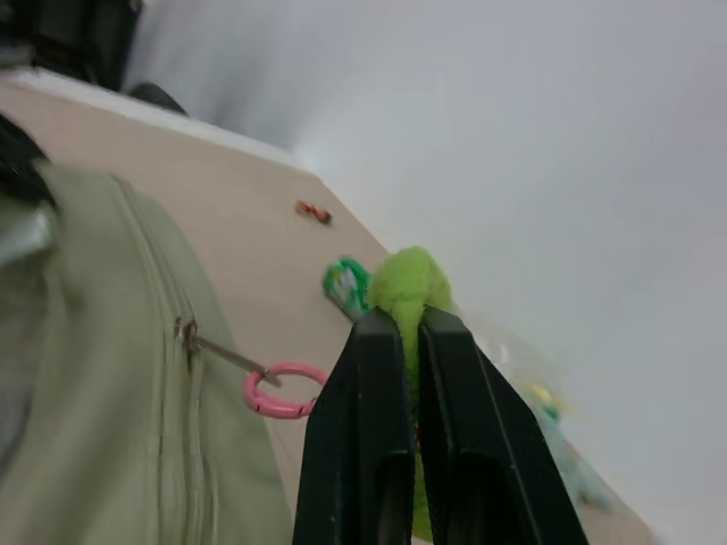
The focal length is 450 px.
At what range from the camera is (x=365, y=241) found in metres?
0.784

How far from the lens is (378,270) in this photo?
9.7 centimetres

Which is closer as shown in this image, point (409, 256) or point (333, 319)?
point (409, 256)

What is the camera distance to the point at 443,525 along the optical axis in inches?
2.64

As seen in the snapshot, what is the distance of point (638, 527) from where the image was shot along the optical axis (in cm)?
46.8

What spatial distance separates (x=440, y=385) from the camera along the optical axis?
0.225 feet

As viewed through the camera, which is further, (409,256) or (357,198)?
(357,198)

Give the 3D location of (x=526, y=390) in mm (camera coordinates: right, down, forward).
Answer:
(177, 123, 463)

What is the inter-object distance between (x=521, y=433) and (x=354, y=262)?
494 millimetres

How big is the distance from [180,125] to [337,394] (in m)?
0.874

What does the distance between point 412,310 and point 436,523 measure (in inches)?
1.44

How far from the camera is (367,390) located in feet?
0.217

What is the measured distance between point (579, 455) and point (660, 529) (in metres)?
0.104

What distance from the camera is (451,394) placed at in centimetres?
6.6

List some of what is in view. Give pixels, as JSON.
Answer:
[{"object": "pink ring", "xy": [284, 390]}]

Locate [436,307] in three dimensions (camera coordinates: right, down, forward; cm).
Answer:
(1.7, 0.7, 9.4)

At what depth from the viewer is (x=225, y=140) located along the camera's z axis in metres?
0.872
